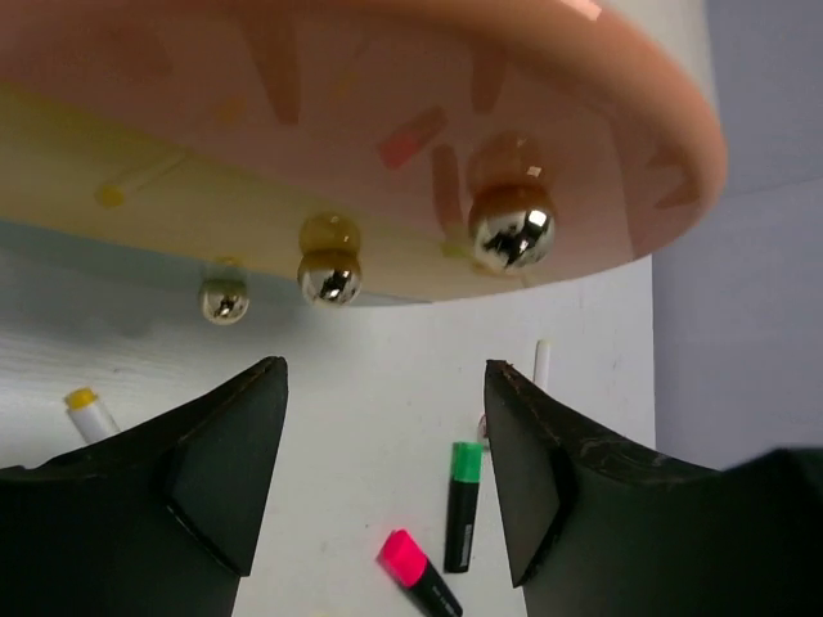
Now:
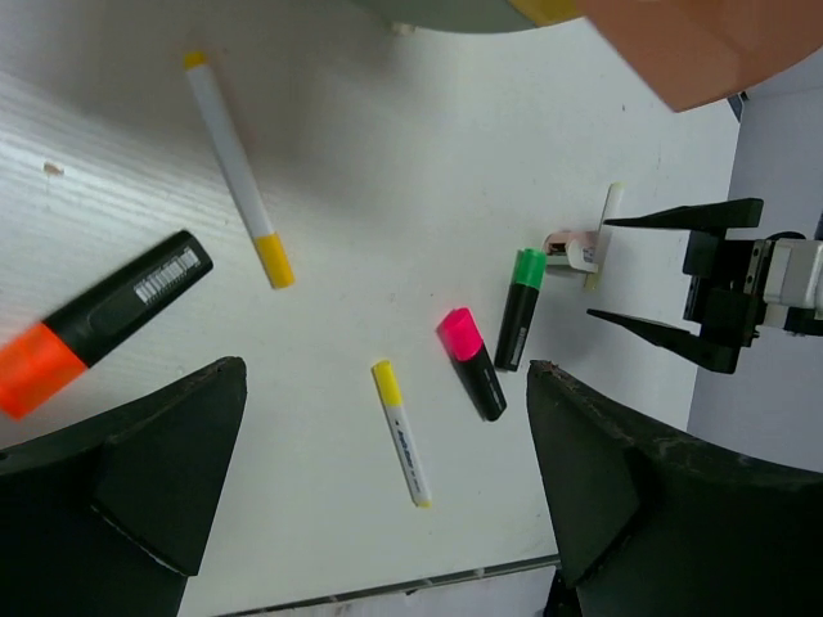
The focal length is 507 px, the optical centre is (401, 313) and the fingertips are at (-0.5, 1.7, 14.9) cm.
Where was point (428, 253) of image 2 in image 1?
[357, 487]
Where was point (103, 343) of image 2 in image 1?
out of view
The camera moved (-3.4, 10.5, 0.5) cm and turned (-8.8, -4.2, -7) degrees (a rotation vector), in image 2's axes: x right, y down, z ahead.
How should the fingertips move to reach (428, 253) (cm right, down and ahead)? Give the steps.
Same point in image 1: (357, 487)
Lens distortion: small
Without the rotation = (357, 487) rotated by (8.8, 4.2, 7) degrees = (380, 399)
Shift in y = 399 - 253 = 146 px
Pixels from centre = 399 - 313 = 86 px
Depth = (focal length × move down - pixels from centre × move ahead) / shift = (507 × 10.5 - 86 × 0.5) / 146 = (5323.5 - 43) / 146 = 5280.5 / 146 = 36.2 cm
Right of the camera = (x - centre x) × depth / focal length = (428 - 401) × 36.2 / 507 = 1.9 cm
Down from the camera = (y - centre y) × depth / focal length = (253 - 313) × 36.2 / 507 = -4.3 cm
From the fingertips = (right, down, depth) - fingertips = (1.9, -4.3, 36.2) - (-0.5, 1.7, 14.9) = (2.4, -6.0, 21.3) cm
Between the fingers? no
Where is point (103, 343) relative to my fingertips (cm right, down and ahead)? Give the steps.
Same point in image 1: out of view, so can't triangulate
Depth by eye ≈ 21.6 cm
Right of the camera ≈ -12.9 cm
Down from the camera ≈ 1.3 cm
From the fingertips = (right, down, depth) - fingertips = (-12.9, 1.3, 21.6) - (-0.5, 1.7, 14.9) = (-12.4, -0.4, 6.7) cm
Between the fingers? no
